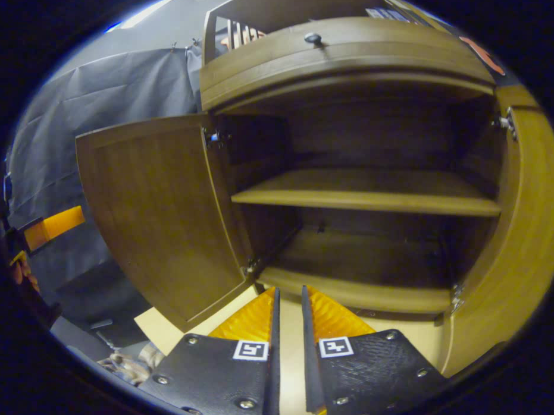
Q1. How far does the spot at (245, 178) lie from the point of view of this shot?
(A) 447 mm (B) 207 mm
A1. (A)

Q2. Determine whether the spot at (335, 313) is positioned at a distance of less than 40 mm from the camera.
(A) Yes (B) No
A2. (B)

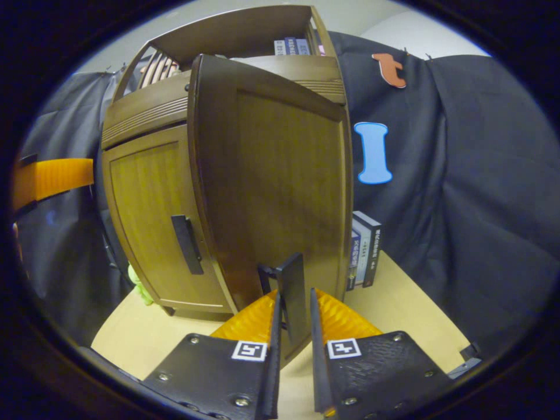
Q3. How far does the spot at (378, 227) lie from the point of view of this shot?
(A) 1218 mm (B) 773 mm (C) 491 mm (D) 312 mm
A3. (C)

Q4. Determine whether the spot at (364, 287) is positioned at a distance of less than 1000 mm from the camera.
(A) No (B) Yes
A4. (B)

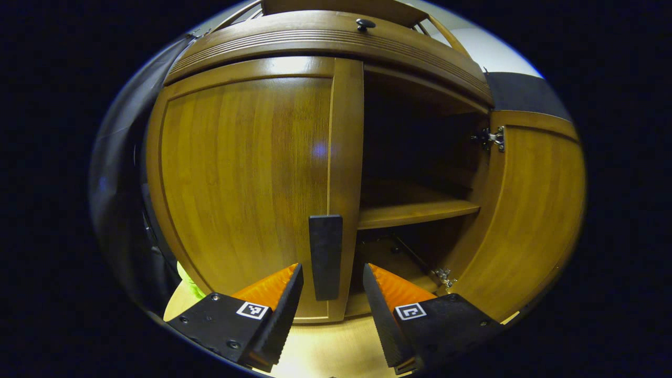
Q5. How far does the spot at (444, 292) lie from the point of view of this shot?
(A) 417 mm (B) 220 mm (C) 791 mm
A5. (B)

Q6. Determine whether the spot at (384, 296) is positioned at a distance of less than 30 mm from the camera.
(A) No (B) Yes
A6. (A)

